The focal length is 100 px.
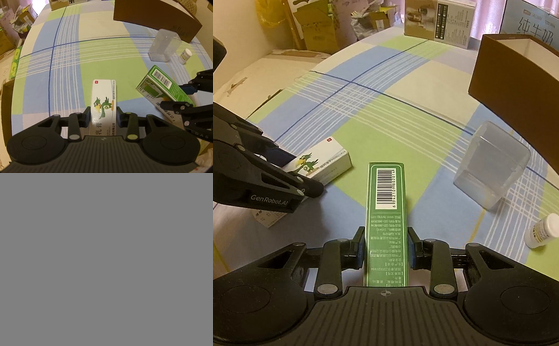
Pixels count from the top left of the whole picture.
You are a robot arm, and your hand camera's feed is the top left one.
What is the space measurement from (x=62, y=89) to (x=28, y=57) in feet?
0.55

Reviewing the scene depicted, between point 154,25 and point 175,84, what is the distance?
257mm

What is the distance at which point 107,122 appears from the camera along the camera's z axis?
14.1 centimetres

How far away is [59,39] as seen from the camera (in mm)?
247

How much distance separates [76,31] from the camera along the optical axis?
263mm

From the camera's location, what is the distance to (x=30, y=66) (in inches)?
8.29

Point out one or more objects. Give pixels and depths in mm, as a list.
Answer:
- checked tablecloth (66, 66): 212 mm
- green carton (163, 85): 138 mm
- green bird (106, 105): 152 mm

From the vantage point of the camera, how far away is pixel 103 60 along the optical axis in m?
0.22

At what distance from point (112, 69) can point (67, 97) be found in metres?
0.11

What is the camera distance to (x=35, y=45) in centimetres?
24.1

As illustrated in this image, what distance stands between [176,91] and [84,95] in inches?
6.54

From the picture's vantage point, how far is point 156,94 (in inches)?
6.09

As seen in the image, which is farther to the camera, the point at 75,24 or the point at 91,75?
the point at 75,24

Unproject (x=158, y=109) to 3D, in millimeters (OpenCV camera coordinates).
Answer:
(111, 50, 175)

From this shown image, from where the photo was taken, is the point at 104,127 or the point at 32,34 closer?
the point at 104,127

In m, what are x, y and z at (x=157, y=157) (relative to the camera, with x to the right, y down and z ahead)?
(0.029, 0.039, 0.037)

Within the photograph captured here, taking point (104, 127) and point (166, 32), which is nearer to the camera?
point (104, 127)

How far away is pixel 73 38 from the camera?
24.9 centimetres
